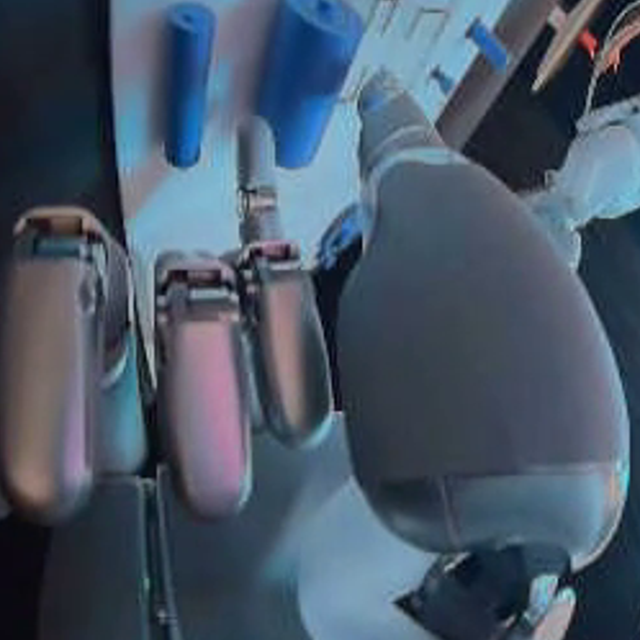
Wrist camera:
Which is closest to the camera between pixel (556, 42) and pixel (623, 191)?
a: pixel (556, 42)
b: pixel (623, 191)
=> b: pixel (623, 191)
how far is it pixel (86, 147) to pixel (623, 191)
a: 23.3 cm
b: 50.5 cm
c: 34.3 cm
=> b: 50.5 cm
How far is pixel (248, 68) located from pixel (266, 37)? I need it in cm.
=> 1.3 cm.
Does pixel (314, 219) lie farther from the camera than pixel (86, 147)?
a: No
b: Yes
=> b: Yes
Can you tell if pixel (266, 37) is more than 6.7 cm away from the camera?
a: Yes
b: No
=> a: Yes
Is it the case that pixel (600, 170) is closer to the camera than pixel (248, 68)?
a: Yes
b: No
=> b: No
